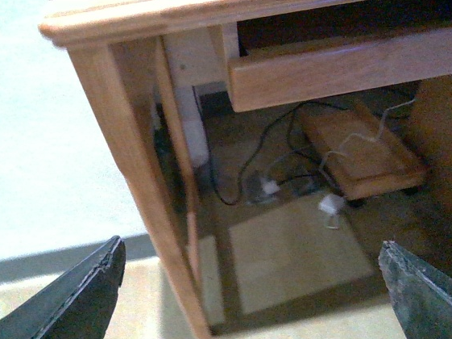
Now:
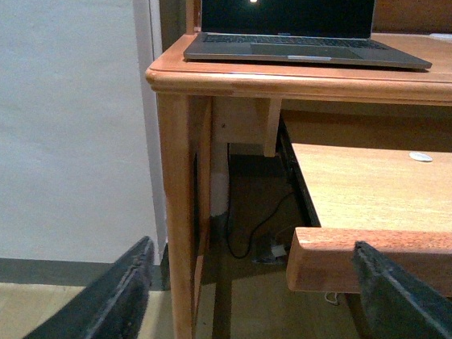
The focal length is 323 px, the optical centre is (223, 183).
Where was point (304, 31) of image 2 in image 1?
out of view
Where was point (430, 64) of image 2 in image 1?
out of view
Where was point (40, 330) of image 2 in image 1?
on the gripper
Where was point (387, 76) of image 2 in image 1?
out of view
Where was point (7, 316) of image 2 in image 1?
out of view
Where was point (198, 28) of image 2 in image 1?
out of view
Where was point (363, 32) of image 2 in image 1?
out of view
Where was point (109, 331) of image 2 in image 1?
on the gripper
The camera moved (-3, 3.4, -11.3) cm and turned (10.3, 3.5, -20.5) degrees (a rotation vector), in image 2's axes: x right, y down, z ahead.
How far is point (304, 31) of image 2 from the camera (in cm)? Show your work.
Match in image 1: out of view, so can't triangulate
Estimated depth: about 54.9 cm
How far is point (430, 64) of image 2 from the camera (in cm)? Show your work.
Match in image 1: out of view, so can't triangulate
Estimated depth: about 36.6 cm
